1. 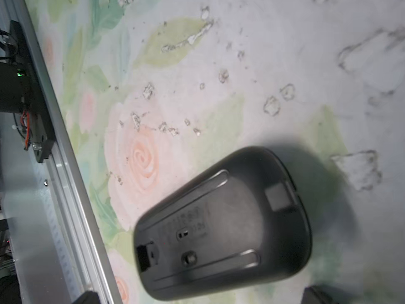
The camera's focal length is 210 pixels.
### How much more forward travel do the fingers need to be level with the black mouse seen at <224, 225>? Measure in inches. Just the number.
0.4

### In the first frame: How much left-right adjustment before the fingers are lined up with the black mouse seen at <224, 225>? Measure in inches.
0.5 to the right

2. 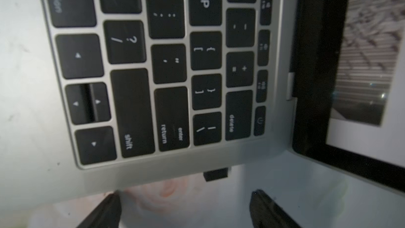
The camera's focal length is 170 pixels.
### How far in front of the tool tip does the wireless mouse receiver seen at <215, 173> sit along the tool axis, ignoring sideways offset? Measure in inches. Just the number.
0.6

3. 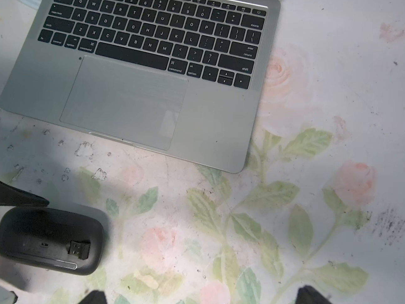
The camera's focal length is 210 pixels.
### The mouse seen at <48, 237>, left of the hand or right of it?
left

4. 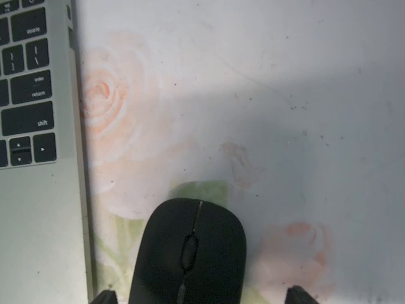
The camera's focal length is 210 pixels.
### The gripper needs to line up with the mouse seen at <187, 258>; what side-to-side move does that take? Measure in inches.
0.2 to the left

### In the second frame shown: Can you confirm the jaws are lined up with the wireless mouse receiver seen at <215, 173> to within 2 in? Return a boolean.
true

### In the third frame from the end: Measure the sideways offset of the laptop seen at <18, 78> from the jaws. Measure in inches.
2.7 to the left

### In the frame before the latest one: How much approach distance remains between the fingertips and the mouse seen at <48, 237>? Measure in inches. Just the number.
4.0

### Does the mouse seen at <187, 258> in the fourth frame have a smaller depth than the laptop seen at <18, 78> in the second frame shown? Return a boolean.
false

